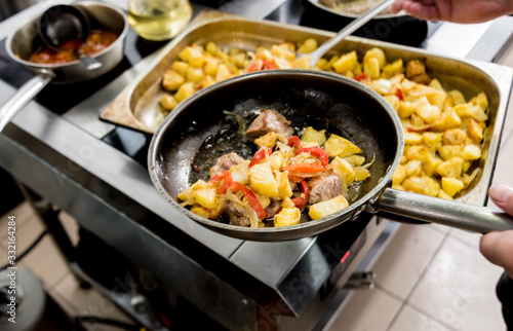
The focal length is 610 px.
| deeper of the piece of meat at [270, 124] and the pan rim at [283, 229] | the piece of meat |
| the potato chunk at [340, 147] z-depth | 69.8 cm |
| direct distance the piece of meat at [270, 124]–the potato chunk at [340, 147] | 8.8 cm |
